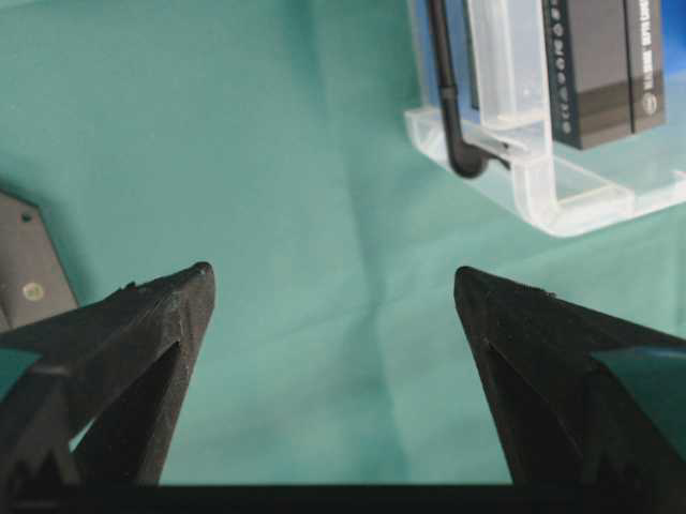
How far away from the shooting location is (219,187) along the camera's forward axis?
1.398 ft

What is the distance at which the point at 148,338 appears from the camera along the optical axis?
0.12 metres

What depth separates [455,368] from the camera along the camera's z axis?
52.9cm

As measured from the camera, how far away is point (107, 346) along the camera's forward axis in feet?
0.35

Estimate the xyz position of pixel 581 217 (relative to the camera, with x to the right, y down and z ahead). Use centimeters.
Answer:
(11.5, -1.5, 31.3)

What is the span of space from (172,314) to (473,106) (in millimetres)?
263

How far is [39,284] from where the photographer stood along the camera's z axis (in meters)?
0.40

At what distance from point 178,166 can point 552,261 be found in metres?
0.29

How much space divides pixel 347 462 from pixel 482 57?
351 millimetres

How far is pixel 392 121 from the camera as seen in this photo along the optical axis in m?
0.44

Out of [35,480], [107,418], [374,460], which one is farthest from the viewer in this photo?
[374,460]

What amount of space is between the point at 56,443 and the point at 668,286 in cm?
56.2

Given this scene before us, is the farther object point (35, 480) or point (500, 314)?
point (500, 314)

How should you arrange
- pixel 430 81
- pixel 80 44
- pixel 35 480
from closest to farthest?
pixel 35 480, pixel 80 44, pixel 430 81

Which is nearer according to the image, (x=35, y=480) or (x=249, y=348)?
(x=35, y=480)

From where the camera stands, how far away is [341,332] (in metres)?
0.49

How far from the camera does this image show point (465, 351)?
52.6 centimetres

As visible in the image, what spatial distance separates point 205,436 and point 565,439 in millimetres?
400

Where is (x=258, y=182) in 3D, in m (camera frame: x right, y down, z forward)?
(-0.046, -0.044, 0.432)

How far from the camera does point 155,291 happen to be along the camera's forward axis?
136 millimetres

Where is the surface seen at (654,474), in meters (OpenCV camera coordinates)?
(0.041, 0.029, 0.087)

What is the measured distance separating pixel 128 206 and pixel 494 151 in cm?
22.1
